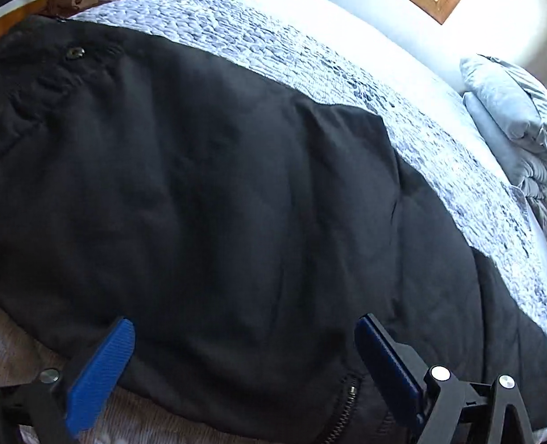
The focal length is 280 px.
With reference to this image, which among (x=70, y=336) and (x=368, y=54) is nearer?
(x=70, y=336)

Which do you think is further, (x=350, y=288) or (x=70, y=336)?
(x=350, y=288)

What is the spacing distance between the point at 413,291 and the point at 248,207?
0.398 feet

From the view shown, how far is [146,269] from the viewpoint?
106 mm

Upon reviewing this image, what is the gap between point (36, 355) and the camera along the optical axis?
3.36 inches

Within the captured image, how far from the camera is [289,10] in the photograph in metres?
0.615

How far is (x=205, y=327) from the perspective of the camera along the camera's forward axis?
0.106 meters

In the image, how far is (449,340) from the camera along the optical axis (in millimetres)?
157

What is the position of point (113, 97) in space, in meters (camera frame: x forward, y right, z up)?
(0.125, -0.088, 0.073)

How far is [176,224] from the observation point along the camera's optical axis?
0.390 feet

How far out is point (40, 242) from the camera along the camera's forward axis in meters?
0.086

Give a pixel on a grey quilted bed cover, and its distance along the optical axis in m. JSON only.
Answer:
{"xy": [290, 55], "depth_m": 0.356}

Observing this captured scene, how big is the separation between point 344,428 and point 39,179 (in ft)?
0.631

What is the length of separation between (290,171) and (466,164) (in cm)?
59.8

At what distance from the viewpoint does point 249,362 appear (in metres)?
0.106

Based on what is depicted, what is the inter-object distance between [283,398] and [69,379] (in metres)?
0.089

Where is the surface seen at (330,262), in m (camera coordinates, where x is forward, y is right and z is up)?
(0.144, 0.031, -0.021)
